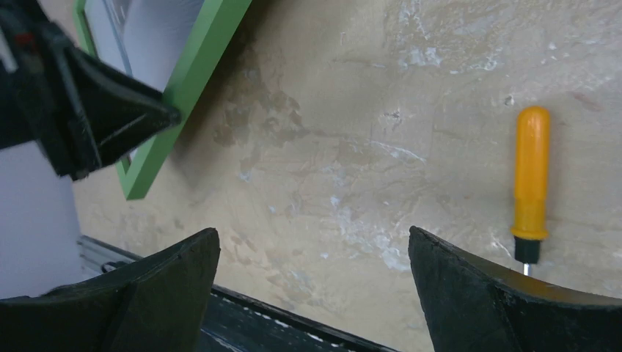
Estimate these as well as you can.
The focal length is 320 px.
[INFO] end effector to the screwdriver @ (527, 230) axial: 0.018 m
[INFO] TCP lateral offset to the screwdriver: Right 0.120 m
